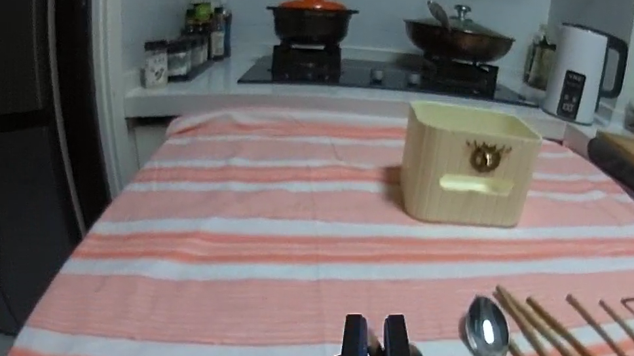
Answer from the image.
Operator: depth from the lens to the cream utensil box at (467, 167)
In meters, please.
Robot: 0.474 m
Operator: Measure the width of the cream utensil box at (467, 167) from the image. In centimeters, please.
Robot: 16.5 cm
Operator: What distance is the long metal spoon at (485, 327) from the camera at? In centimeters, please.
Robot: 33.0 cm
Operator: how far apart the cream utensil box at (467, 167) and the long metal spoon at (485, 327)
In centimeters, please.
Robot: 21.4 cm
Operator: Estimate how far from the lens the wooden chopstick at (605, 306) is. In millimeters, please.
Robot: 388 mm
